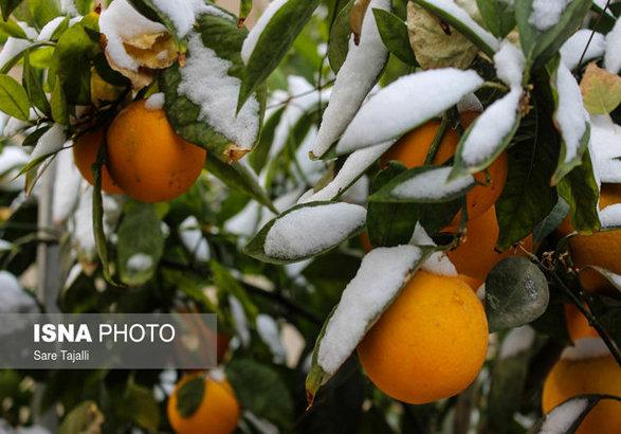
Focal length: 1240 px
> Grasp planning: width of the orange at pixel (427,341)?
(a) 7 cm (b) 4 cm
a
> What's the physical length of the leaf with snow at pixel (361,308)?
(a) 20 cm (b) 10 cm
b
